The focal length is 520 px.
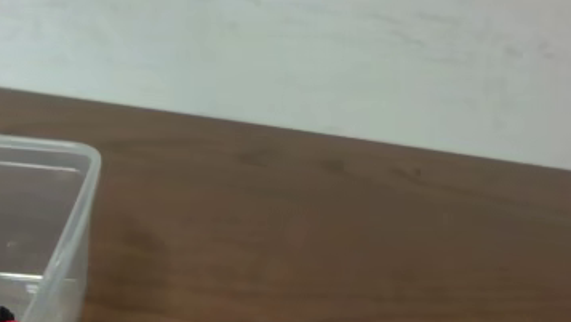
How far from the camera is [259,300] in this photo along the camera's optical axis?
0.356 meters

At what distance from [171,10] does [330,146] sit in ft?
0.747

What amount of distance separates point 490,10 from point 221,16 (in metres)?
0.282

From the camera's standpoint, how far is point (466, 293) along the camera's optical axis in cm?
40.0

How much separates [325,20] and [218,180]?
209 mm

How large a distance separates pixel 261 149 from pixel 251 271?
0.673ft

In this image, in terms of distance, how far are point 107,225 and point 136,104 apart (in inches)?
9.20

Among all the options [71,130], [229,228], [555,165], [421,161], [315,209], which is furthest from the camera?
[555,165]

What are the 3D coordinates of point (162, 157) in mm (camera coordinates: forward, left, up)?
(515, 123, 3)

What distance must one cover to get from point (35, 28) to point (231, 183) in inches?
11.06

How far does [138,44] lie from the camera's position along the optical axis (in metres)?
0.568

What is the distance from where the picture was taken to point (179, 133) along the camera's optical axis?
565mm

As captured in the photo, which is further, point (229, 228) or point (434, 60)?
point (434, 60)

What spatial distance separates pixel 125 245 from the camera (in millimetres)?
384

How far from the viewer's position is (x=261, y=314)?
343 mm

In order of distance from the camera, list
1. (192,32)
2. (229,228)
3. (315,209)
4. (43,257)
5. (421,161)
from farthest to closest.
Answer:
(421,161)
(192,32)
(315,209)
(229,228)
(43,257)

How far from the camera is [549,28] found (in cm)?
57.0

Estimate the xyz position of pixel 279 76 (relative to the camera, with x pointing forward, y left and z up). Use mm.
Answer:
(591, 8, 94)

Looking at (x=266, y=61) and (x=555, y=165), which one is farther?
(x=555, y=165)

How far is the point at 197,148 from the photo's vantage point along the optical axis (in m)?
0.545

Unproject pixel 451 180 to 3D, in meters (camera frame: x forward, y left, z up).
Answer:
(0.577, -0.181, -0.022)

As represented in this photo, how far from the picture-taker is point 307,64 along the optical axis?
1.916 ft

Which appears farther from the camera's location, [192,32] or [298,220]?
[192,32]
